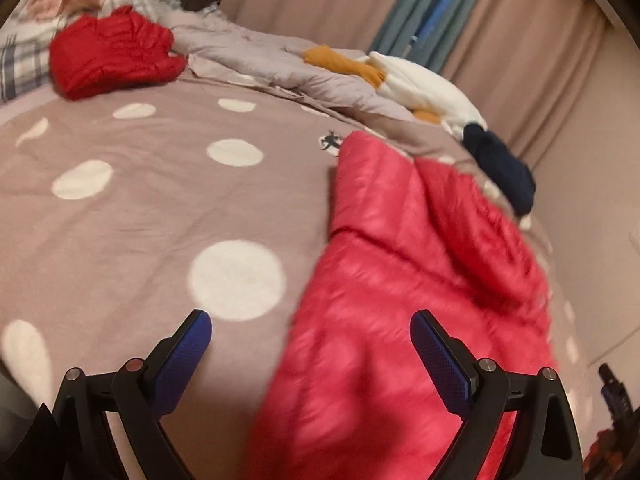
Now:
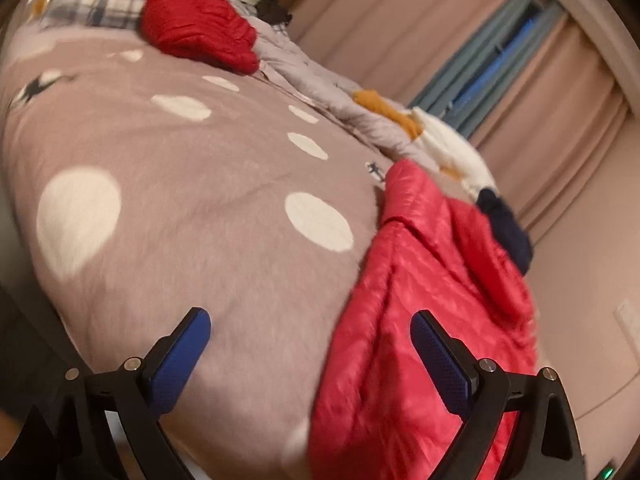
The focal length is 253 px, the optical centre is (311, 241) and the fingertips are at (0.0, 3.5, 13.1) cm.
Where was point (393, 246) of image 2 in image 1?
[333, 281]
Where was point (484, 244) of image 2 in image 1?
[466, 222]
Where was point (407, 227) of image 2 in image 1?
[360, 236]
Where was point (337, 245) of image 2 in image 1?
[258, 306]
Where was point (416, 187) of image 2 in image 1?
[370, 171]
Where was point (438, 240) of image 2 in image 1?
[405, 238]
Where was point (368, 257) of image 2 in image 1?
[303, 304]
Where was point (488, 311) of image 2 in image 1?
[481, 304]
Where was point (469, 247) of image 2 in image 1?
[448, 230]
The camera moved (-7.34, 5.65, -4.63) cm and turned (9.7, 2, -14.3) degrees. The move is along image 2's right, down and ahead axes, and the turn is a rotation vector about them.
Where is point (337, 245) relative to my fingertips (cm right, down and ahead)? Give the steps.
Same point in image 1: (258, 306)
Lens distortion: small
Without the rotation = (258, 306) rotated by (-9.7, -2, 14.3) degrees = (225, 337)
Parallax in x = 225 - 337 = -112 px
Pixels from centre = 225 - 311 = -86 px
Depth = (focal length * move right - pixels from centre * move ahead) / parallax = (253 * (-7.34) - (-86) * (-4.63)) / (-112) = (-1857.02 - 398.18) / (-112) = -2255.2 / (-112) = 20.1 cm
Right of the camera = (x - centre x) * depth / focal length = (337 - 311) * 20.1 / 253 = 2.1 cm
Down from the camera = (y - centre y) * depth / focal length = (245 - 241) * 20.1 / 253 = 0.3 cm
Offset = (right, down, depth) - fingertips = (2.1, 0.3, 20.1) - (0.0, 3.5, 13.1) = (2.1, -3.2, 7.0) cm
Between the fingers? no
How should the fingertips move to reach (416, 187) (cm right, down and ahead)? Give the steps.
Same point in image 1: (370, 171)
Lens distortion: too large to triangulate
Estimated depth: about 30.0 cm
Right of the camera: about 13.4 cm
Down from the camera: about -7.0 cm
Offset = (right, down, depth) - fingertips = (13.4, -7.0, 30.0) - (0.0, 3.5, 13.1) = (13.4, -10.5, 16.9) cm
Between the fingers? no
